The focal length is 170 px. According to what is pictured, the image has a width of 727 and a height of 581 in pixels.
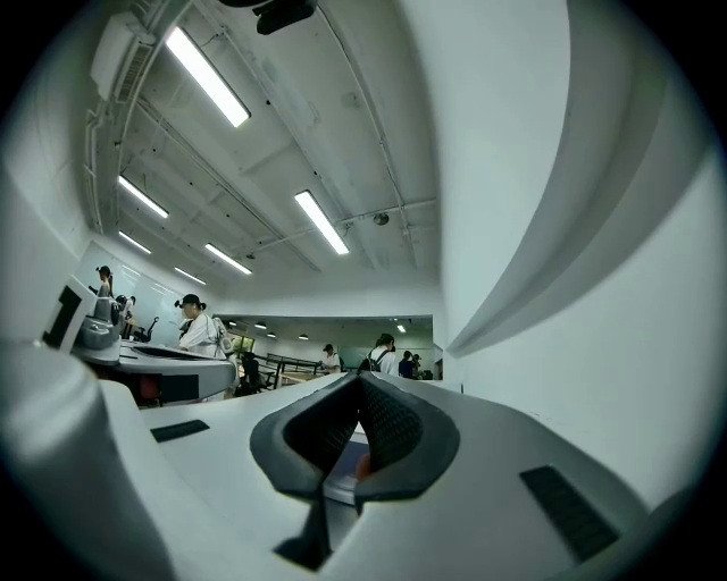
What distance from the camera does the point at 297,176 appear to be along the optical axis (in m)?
2.024

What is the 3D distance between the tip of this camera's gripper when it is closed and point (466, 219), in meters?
1.034

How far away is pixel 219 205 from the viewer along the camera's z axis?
2.620m

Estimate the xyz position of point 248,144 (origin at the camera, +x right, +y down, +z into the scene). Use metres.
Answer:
(-1.449, -1.826, 1.558)

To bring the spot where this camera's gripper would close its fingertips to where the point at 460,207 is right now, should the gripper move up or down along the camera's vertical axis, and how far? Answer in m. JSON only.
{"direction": "up", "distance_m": 0.545}

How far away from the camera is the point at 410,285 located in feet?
10.496

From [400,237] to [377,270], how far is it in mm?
1049

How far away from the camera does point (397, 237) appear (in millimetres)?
2715

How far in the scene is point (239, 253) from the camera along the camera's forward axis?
411.8 centimetres

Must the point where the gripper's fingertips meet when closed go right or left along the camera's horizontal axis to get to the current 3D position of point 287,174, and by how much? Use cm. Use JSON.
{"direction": "left", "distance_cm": 100.9}

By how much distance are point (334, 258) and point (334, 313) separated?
1.206 metres

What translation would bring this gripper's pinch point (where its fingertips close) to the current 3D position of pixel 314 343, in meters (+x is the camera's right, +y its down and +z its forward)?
(-1.484, 1.676, 4.984)

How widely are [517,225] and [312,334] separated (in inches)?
216.75

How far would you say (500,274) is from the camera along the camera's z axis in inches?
19.39

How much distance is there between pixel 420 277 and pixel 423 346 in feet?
10.541

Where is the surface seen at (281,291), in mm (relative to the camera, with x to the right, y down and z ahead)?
(-2208, 90, 4429)

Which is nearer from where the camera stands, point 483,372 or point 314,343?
point 483,372

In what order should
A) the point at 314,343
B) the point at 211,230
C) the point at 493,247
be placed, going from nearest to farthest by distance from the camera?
the point at 493,247
the point at 211,230
the point at 314,343

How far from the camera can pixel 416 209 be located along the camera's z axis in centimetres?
204.5

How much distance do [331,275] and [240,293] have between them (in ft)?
12.086

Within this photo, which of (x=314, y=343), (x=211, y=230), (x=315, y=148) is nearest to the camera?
(x=315, y=148)

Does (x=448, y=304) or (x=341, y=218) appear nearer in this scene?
(x=448, y=304)

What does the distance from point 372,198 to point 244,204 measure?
2.122 m

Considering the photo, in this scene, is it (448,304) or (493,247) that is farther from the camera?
(448,304)

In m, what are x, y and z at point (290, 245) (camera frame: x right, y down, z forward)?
(-1.463, -0.860, 3.295)

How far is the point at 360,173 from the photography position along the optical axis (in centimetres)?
186.5

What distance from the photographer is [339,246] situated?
2.481m
